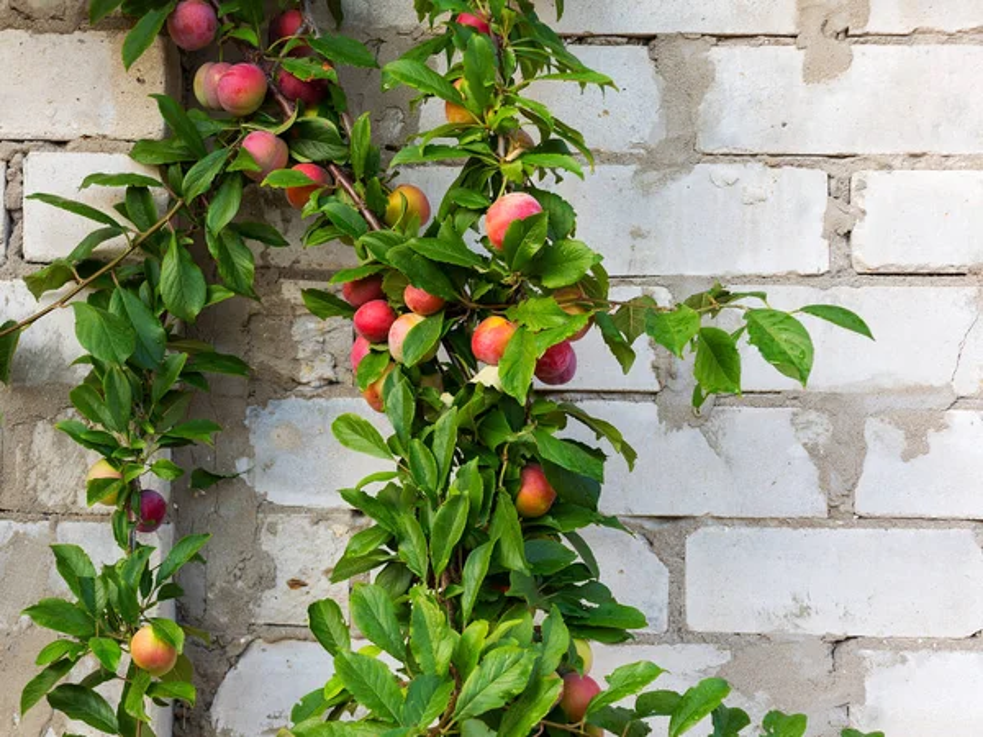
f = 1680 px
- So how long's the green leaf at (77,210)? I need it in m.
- 0.07 m
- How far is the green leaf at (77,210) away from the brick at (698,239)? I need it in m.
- 0.49 m
